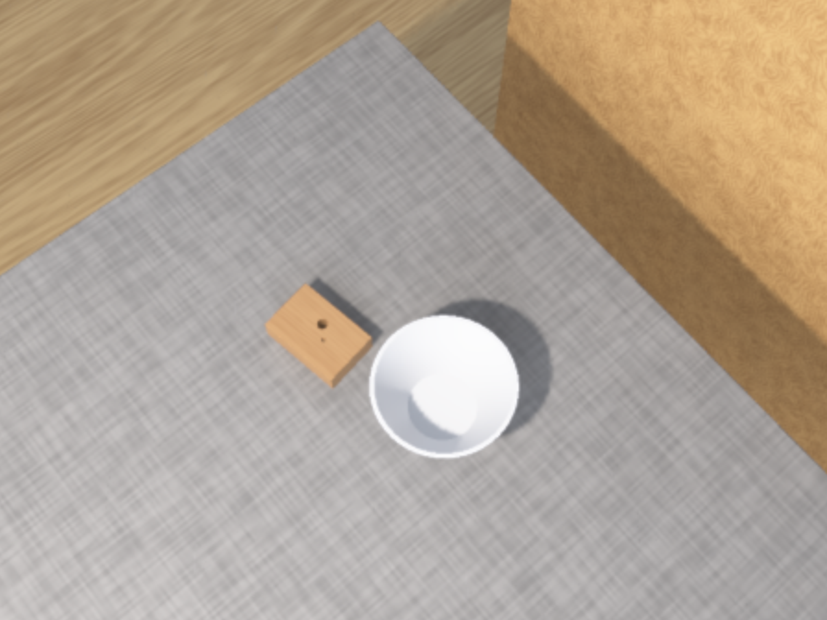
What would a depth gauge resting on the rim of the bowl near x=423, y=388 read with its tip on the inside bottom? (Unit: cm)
6.6
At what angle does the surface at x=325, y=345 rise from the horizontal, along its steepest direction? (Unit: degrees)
1
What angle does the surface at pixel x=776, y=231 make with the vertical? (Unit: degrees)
0
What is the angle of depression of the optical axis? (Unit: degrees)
68
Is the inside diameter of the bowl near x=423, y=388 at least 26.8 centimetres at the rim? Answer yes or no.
No
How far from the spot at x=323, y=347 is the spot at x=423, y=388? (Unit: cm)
10.3
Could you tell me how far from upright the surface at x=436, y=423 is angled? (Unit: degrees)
90
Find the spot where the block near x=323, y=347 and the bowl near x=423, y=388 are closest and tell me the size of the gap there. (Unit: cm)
4.0
